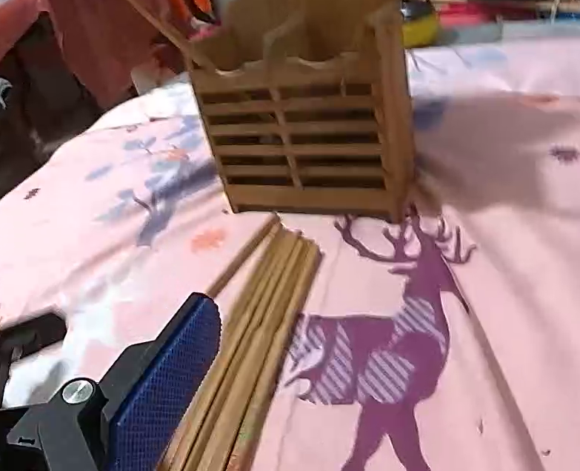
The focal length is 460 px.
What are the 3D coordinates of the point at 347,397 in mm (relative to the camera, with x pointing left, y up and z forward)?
(-24, -79, 211)

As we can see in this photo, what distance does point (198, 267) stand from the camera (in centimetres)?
32.3

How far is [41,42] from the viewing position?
1526 millimetres

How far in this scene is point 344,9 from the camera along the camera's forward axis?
0.288 m

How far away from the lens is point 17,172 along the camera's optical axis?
6.608 feet

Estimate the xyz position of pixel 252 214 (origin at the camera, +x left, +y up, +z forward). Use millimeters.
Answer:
(30, 16, 361)

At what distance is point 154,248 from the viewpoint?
356mm

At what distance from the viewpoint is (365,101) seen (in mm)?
264

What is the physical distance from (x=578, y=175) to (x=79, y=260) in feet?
1.323

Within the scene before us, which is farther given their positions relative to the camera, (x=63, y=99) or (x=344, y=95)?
(x=63, y=99)

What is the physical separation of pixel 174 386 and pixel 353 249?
0.211 meters

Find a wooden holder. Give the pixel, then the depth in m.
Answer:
(306, 108), 0.284 m

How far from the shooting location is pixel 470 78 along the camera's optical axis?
16.88 inches

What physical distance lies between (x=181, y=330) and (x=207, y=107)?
24.8 cm

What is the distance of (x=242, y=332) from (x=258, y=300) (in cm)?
2.6

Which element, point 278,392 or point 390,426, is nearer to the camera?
point 390,426

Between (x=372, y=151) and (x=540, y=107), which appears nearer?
(x=372, y=151)

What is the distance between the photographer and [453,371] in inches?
7.90
